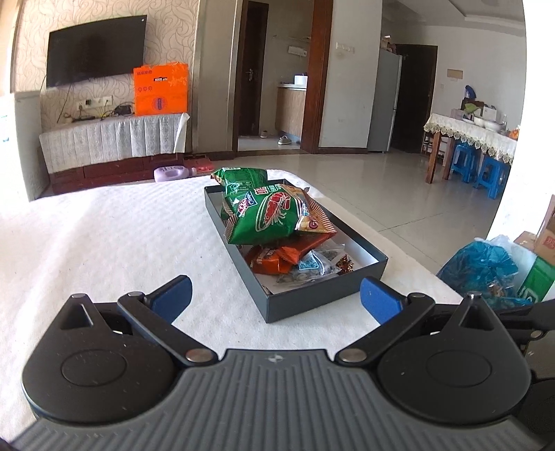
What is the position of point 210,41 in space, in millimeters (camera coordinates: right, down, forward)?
(-590, -1538, 1851)

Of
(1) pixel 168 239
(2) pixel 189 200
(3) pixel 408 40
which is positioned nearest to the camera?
(1) pixel 168 239

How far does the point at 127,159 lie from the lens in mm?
1681

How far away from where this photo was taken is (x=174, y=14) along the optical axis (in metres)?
1.606

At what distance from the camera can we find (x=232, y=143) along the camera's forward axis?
2.414 meters

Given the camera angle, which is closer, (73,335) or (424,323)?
(73,335)

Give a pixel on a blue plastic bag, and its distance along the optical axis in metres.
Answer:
(482, 267), 0.717 metres

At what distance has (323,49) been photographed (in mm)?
2366

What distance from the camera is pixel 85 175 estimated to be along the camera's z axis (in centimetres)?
157.0

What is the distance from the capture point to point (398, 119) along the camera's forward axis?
4028 millimetres

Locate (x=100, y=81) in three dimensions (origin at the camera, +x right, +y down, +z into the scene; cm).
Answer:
(-151.3, -115.7, 159.8)

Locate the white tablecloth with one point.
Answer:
(104, 236)

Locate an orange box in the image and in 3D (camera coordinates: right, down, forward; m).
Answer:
(161, 90), at (-0.824, -0.897, 1.561)

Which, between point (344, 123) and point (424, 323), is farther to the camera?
point (344, 123)

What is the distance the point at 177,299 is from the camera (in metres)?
0.120

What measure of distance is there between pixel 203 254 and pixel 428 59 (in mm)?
5037

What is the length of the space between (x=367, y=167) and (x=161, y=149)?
2.028m

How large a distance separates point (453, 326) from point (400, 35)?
564.1 cm

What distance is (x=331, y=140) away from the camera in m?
2.958

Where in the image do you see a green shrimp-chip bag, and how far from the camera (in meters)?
(267, 219), 0.309 meters

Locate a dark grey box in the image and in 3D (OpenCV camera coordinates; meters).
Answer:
[326, 298], at (0.056, 0.094, 0.282)

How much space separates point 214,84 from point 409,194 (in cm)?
197.8
